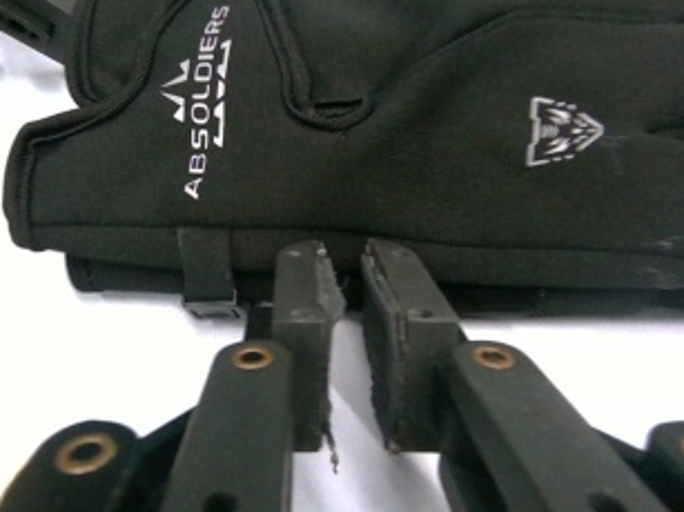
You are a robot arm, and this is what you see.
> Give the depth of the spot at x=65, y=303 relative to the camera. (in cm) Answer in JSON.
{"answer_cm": 13}
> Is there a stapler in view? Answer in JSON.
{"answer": false}
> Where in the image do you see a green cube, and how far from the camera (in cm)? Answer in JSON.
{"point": null, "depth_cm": null}
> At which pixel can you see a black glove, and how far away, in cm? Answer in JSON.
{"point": [411, 130], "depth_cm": 10}
